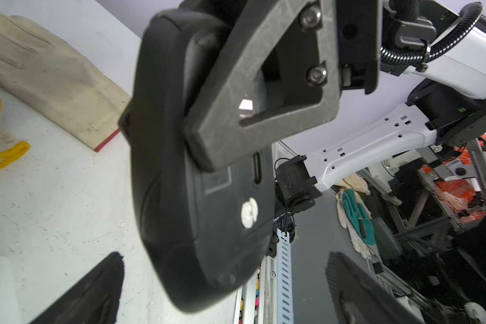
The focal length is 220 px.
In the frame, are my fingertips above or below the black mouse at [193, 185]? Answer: Below
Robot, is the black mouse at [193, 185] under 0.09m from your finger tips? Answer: Yep
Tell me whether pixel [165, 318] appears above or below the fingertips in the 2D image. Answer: Below
